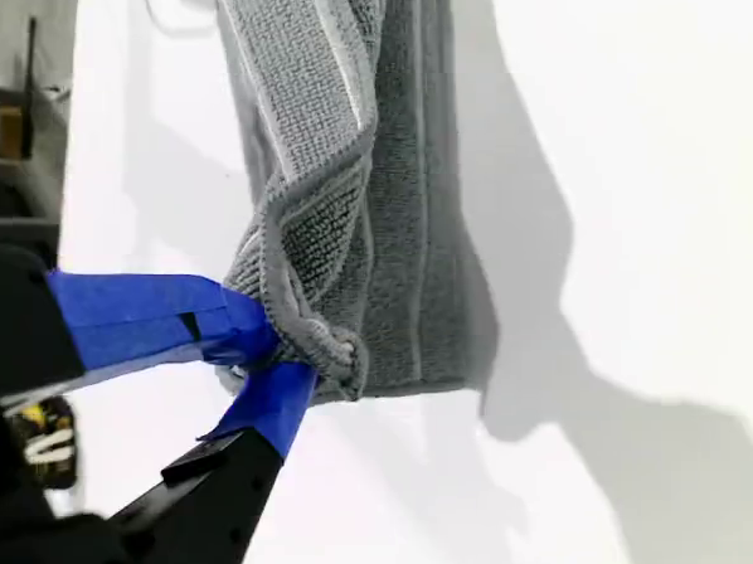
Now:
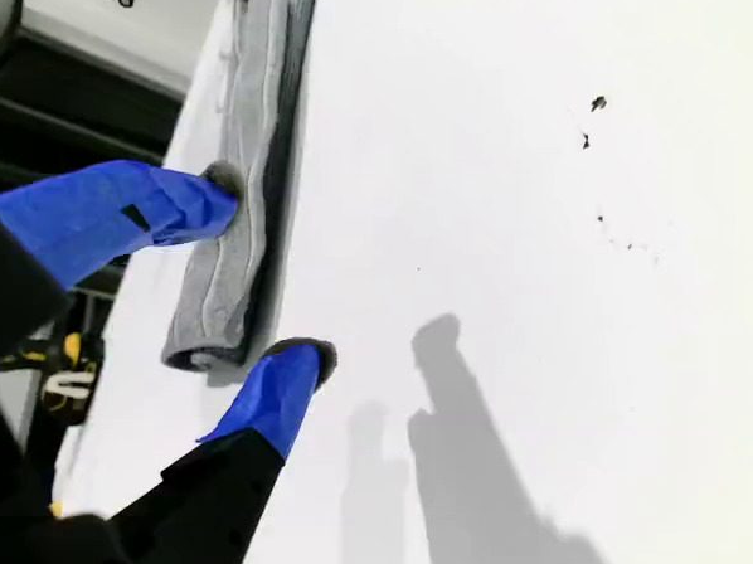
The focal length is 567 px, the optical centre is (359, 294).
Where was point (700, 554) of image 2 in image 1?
out of view
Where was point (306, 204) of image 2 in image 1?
[482, 185]
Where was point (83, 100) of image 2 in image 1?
out of view
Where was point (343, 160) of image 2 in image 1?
[542, 125]
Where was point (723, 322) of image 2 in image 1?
out of view
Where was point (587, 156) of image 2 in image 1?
out of view
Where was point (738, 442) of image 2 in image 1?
out of view
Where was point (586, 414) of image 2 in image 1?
out of view
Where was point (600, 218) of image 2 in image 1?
out of view
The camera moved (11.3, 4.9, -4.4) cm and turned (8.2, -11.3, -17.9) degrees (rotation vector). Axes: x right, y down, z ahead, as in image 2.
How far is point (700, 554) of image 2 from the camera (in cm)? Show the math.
Same point in image 1: out of view, so can't triangulate
Estimated depth ≈ 8.4 cm
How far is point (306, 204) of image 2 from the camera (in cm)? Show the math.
Same point in image 1: (482, 185)
Lens distortion: small
With the camera's turn undone = (482, 185) rotated by (-8.2, 11.3, 17.9) degrees = (619, 325)
Shift in x = 619 − 306 = 313 px
Pixels from centre = 619 − 359 = 260 px
Depth = (focal length × move right − pixels from centre × move ahead) / shift = (567 × 11.3 − 260 × (-4.4)) / 313 = (6407.1 − (-1144)) / 313 = 7551.1 / 313 = 24.1 cm
